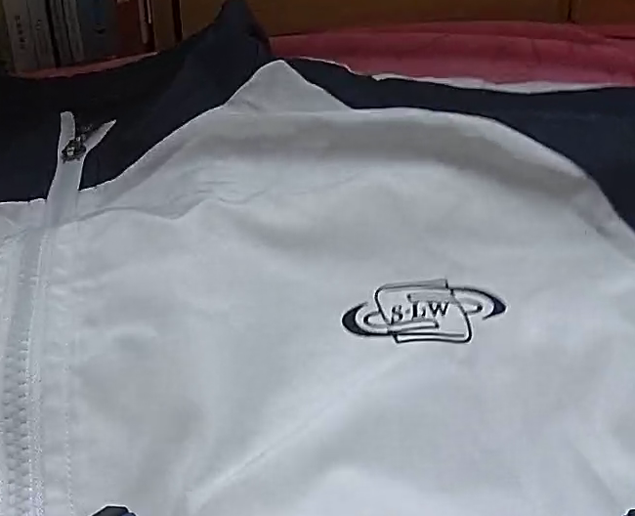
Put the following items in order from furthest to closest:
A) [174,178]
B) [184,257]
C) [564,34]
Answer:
[564,34], [174,178], [184,257]

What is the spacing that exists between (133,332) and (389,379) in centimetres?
6.6

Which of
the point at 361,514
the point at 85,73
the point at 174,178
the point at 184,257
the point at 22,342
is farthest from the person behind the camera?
the point at 85,73

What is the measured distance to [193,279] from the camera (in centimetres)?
19.9

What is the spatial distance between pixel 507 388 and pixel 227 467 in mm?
71

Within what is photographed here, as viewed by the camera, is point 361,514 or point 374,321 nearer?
point 361,514

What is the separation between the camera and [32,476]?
5.90 inches

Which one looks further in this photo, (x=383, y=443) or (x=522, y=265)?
(x=522, y=265)

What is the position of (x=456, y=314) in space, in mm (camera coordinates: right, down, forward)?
(37, 15, 194)

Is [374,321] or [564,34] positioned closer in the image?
[374,321]

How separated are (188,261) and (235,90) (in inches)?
4.11

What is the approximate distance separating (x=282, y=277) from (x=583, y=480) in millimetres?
97

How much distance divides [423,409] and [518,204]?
0.299 ft

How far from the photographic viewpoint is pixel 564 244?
217mm

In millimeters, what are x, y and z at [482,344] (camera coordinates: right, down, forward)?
(42, 22, 184)

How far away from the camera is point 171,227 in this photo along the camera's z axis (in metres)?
0.217

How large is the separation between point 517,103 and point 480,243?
0.079 m

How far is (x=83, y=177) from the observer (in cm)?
27.7

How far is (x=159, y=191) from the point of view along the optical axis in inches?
9.85

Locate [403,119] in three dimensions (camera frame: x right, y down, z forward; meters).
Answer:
(0.029, -0.048, 0.248)

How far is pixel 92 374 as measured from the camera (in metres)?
0.171

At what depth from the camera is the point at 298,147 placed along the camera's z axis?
25.5 centimetres

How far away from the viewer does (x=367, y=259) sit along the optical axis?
0.694ft
